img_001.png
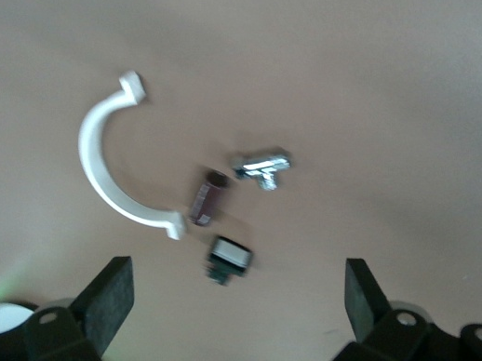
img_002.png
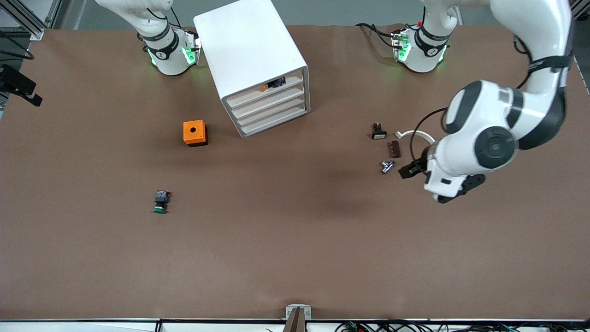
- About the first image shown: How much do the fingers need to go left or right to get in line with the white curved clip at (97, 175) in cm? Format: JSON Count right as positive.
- {"right_cm": -18.5}
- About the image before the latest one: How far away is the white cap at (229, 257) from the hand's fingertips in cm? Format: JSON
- {"result_cm": 27.7}
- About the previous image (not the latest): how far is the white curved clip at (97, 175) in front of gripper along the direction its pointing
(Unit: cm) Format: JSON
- {"result_cm": 26.2}
